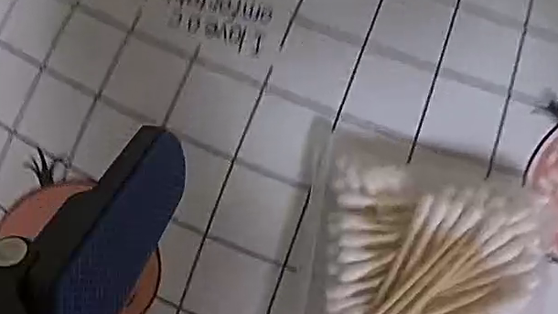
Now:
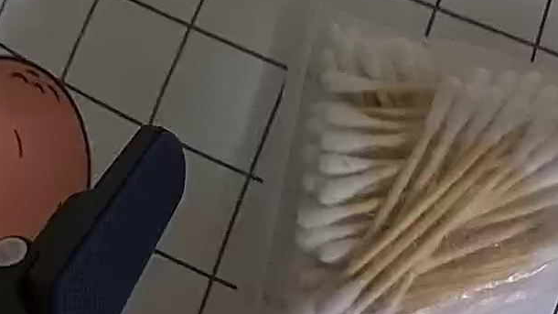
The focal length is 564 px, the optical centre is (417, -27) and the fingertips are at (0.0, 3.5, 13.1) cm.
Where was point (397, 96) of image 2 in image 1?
[390, 208]
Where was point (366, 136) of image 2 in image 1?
[370, 236]
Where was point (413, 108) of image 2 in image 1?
[401, 215]
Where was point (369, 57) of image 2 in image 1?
[368, 181]
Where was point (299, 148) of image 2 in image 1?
[322, 247]
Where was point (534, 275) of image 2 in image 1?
out of view
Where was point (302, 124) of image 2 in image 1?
[323, 230]
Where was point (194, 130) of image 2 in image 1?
[241, 235]
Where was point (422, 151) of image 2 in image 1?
[410, 243]
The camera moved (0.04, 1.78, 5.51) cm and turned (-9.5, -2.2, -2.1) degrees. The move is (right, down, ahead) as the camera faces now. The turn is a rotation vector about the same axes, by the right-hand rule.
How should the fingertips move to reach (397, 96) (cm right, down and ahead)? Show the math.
Same point in image 1: (390, 208)
Lens distortion: too large to triangulate
Estimated depth ≈ 11.9 cm
Right of the camera = (x - centre x) · depth / focal length = (397 - 417) · 11.9 / 564 = -0.4 cm
Down from the camera = (y - centre y) · depth / focal length = (96 - (-27)) · 11.9 / 564 = 2.6 cm
Offset = (right, down, depth) - fingertips = (-0.4, 2.6, 11.9) - (0.0, 3.5, 13.1) = (-0.4, -0.9, -1.2) cm
Between the fingers? maybe
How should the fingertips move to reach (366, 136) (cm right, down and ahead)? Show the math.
Same point in image 1: (370, 236)
Lens distortion: too large to triangulate
Estimated depth ≈ 11.4 cm
Right of the camera = (x - centre x) · depth / focal length = (366 - 417) · 11.4 / 564 = -1.0 cm
Down from the camera = (y - centre y) · depth / focal length = (136 - (-27)) · 11.4 / 564 = 3.3 cm
Offset = (right, down, depth) - fingertips = (-1.0, 3.3, 11.4) - (0.0, 3.5, 13.1) = (-1.0, -0.2, -1.7) cm
Between the fingers? yes
